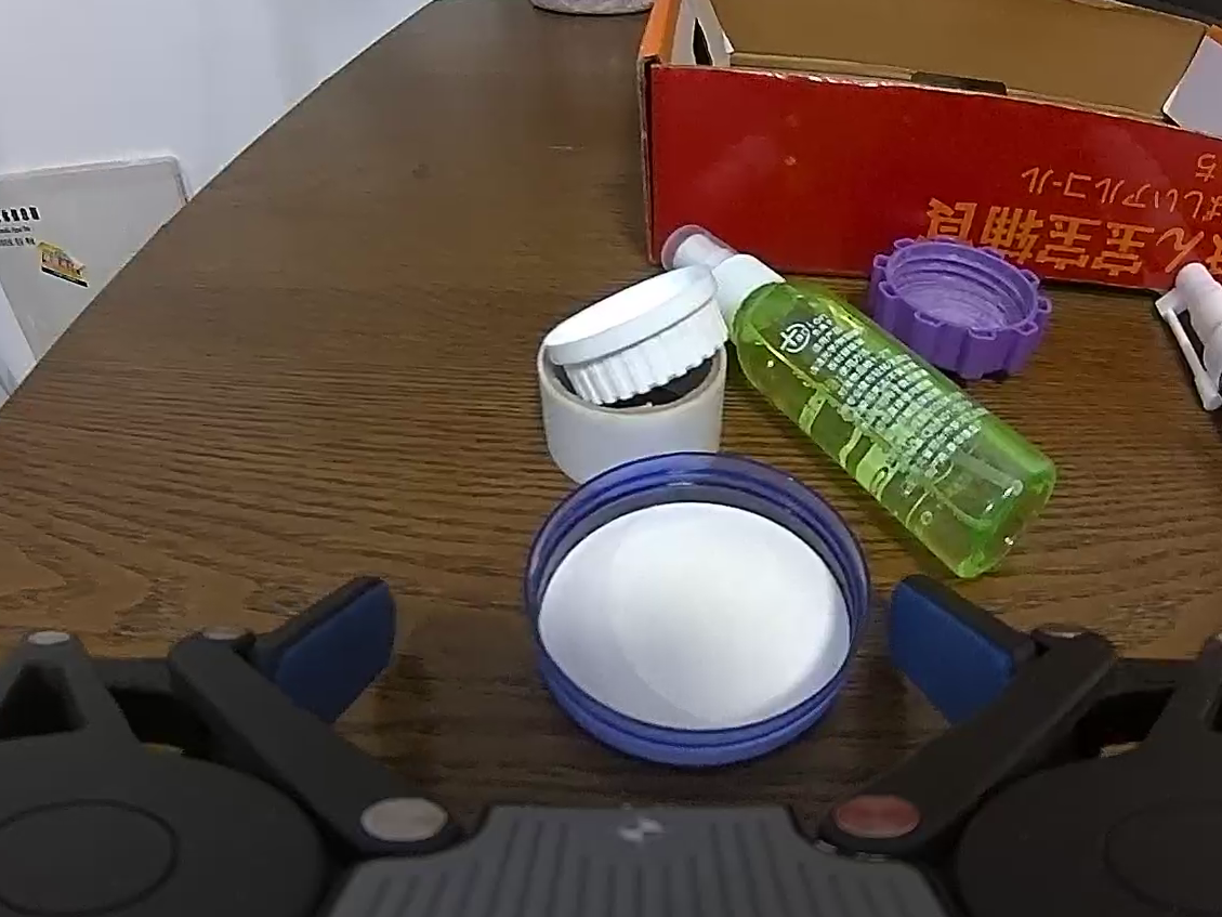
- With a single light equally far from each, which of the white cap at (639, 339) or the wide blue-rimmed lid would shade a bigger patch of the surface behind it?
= the wide blue-rimmed lid
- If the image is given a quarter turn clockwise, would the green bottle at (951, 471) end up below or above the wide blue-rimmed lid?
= below
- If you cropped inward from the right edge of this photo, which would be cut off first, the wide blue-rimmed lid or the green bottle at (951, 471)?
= the green bottle
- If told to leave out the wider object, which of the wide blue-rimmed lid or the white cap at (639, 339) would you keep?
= the white cap
